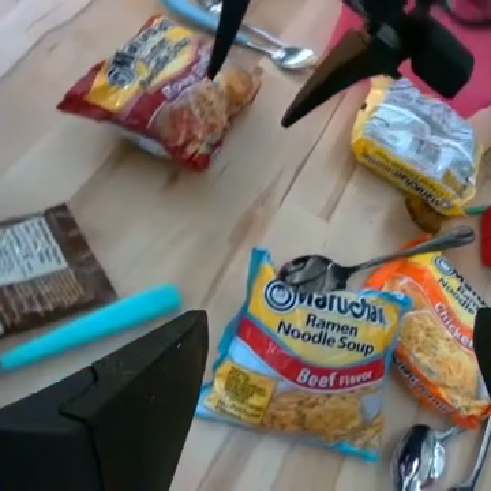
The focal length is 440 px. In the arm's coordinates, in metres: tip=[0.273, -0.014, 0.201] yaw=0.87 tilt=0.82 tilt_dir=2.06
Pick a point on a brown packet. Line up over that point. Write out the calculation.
Brown packet: pixel (15, 277)
Going straight down, the gripper lands at: (199, 394)
Gap right in the image ≈ -0.121 m
Gap up in the image ≈ 0.064 m
Image right, in the arm's axes = (cos(yaw), sin(yaw)) = (cos(0.87), sin(0.87)) = (0.645, 0.764)
Image up, in the arm's axes = (-sin(yaw), cos(yaw)) = (-0.764, 0.645)
Move = gap right * image right + gap up * image up = -0.121 * (0.645, 0.764) + 0.064 * (-0.764, 0.645) = (-0.127, -0.051) m
New position = tip + move = (0.273, -0.014) + (-0.127, -0.051) = (0.146, -0.065) m
Distance to move = sqrt((-0.127)^2 + (-0.051)^2) = 0.137 m
Lined up before moving (within 0.02 m)? 0.137 >= 0.02, so no
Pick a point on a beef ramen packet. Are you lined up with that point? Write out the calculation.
Beef ramen packet: pixel (306, 343)
Going straight down, the gripper lands at: (199, 394)
Gap right in the image ≈ 0.053 m
Gap up in the image ≈ 0.028 m
Image right, in the arm's axes = (cos(yaw), sin(yaw)) = (cos(0.87), sin(0.87)) = (0.645, 0.764)
Image up, in the arm's axes = (-sin(yaw), cos(yaw)) = (-0.764, 0.645)
Move = gap right * image right + gap up * image up = 0.053 * (0.645, 0.764) + 0.028 * (-0.764, 0.645) = (0.013, 0.059) m
New position = tip + move = (0.273, -0.014) + (0.013, 0.059) = (0.286, 0.045) m
Distance to move = sqrt(0.013^2 + 0.059^2) = 0.060 m
Lined up (within 0.02 m)? 0.060 >= 0.02, so no
